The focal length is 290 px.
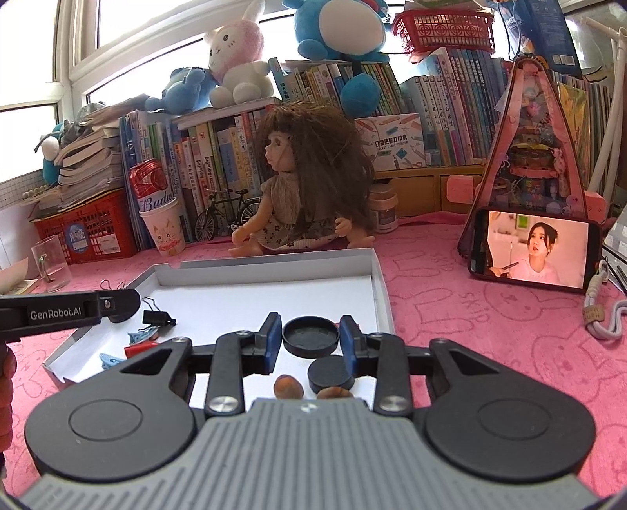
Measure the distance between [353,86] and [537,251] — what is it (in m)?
0.39

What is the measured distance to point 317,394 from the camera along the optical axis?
0.19 meters

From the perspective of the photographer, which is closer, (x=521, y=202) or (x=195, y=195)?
(x=521, y=202)

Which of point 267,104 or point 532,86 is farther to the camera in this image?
point 267,104

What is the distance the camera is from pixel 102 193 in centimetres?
49.7

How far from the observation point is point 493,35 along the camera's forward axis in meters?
0.39

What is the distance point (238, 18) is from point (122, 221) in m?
0.56

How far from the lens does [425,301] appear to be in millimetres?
275

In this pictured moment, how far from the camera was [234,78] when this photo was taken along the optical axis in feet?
1.70

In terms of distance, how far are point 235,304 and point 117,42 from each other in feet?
2.90

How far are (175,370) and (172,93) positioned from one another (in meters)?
0.63

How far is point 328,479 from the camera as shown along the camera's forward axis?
3.7 centimetres

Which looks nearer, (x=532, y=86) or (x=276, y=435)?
(x=276, y=435)

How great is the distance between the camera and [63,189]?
503 mm

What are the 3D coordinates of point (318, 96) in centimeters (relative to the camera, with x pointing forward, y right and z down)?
(50.8, 1.6, -29.6)

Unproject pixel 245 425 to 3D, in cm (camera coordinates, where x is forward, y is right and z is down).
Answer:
(4.9, -1.3, 3.5)

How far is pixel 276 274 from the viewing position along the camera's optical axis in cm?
35.2

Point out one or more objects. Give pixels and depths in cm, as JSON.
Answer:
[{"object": "black disc", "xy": [331, 372], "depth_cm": 19.3}, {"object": "black round cap", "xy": [311, 332], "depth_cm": 14.7}, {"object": "phone", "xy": [535, 250], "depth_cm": 25.0}]
